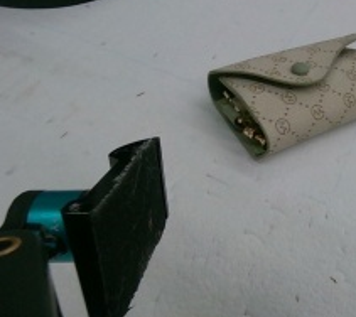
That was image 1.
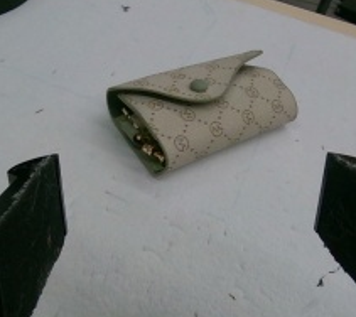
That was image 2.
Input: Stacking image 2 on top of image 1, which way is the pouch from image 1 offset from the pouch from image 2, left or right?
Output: right
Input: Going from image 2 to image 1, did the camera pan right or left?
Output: left
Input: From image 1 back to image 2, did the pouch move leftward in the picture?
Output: yes
